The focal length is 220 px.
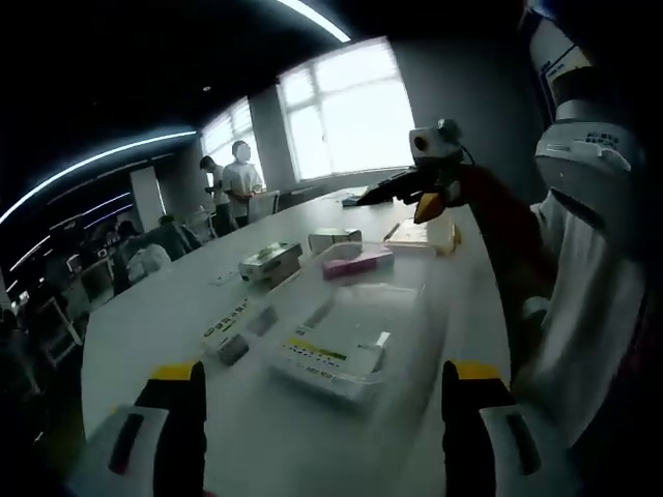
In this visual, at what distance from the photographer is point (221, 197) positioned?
2.931 metres

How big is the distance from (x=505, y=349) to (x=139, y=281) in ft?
4.261

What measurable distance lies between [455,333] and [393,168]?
2.497 meters

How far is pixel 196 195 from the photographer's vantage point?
4525 millimetres

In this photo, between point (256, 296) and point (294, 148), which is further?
point (294, 148)

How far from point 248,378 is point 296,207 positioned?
1.371 metres

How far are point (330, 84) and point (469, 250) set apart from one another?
115.05 inches

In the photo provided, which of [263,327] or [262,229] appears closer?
[263,327]

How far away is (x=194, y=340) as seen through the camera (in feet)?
1.004

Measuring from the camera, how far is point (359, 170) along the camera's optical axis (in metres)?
2.569

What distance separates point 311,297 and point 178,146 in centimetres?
617.0

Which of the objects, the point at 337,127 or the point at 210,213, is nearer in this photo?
the point at 337,127

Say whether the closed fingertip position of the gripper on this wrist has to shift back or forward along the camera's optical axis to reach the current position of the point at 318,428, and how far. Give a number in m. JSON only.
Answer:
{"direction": "forward", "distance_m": 0.033}

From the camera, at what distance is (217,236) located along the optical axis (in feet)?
10.288

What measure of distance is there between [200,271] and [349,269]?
0.507 m

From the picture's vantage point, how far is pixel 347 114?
228.9cm

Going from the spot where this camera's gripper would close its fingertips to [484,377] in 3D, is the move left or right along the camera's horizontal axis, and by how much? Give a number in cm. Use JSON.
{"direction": "right", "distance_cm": 6.9}

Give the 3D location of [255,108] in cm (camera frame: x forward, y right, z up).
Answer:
(281.4, -119.5, 258.7)

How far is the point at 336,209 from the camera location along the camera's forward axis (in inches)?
44.02

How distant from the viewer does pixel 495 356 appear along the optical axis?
171 millimetres

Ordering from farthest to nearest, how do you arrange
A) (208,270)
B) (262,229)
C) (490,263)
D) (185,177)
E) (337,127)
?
(185,177) → (337,127) → (262,229) → (208,270) → (490,263)

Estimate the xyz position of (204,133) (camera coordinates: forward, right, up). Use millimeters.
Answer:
(3700, -2753, 2947)

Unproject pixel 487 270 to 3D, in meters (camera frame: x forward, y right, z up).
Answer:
(0.323, 0.290, -0.011)

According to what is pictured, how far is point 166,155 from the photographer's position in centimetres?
427.3

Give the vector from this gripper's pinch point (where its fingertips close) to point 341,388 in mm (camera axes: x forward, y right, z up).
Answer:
(40, 14, -54)

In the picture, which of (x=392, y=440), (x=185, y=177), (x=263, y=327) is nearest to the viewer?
(x=392, y=440)

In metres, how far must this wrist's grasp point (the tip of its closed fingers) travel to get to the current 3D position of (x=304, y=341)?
0.110
